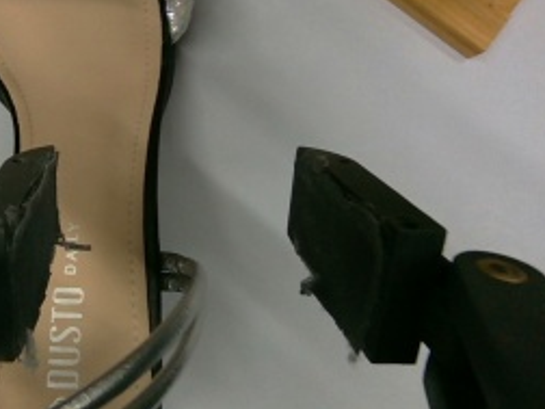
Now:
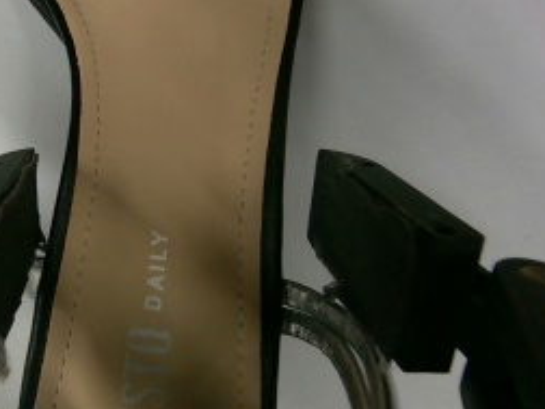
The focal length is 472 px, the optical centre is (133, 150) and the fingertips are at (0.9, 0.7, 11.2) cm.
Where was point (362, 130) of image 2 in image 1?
[231, 162]
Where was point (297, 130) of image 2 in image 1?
[182, 164]
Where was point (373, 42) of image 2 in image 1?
[229, 101]
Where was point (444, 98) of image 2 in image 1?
[285, 137]
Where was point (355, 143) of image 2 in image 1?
[226, 171]
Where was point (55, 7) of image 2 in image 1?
[0, 84]
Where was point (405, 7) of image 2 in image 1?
[248, 77]
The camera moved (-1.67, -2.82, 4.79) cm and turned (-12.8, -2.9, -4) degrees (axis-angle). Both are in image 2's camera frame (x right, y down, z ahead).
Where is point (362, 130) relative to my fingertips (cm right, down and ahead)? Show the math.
In image 1: (231, 162)
Lens distortion: small
Without the rotation = (231, 162) rotated by (12.8, 2.9, 4) degrees = (261, 63)
Shift in x = 261 - 362 = -101 px
Pixels from centre = 261 - 133 = 128 px
Depth = (focal length × move right - pixels from centre × move ahead) / shift = (472 × (-1.67) - 128 × 4.79) / (-101) = (-788.24 - 613.12) / (-101) = -1401.36 / (-101) = 13.9 cm
Right of the camera = (x - centre x) × depth / focal length = (362 - 133) × 13.9 / 472 = 6.7 cm
Down from the camera = (y - centre y) × depth / focal length = (130 - 150) × 13.9 / 472 = -0.6 cm
Offset = (right, down, depth) - fingertips = (6.7, -0.6, 13.9) - (0.9, 0.7, 11.2) = (5.8, -1.3, 2.7) cm
Would the fingertips close on that exact spot? no
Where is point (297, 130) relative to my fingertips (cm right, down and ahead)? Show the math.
In image 1: (182, 164)
Lens distortion: small
Without the rotation = (182, 164) rotated by (12.8, 2.9, 4) degrees = (210, 62)
Shift in x = 210 - 297 = -87 px
Pixels from centre = 210 - 133 = 77 px
Depth = (focal length × move right - pixels from centre × move ahead) / shift = (472 × (-1.67) - 77 × 4.79) / (-87) = (-788.24 - 368.83) / (-87) = -1157.07 / (-87) = 13.3 cm
Right of the camera = (x - centre x) × depth / focal length = (297 - 133) × 13.3 / 472 = 4.6 cm
Down from the camera = (y - centre y) × depth / focal length = (130 - 150) × 13.3 / 472 = -0.6 cm
Offset = (right, down, depth) - fingertips = (4.6, -0.6, 13.3) - (0.9, 0.7, 11.2) = (3.7, -1.3, 2.1) cm
Would the fingertips close on that exact spot? no
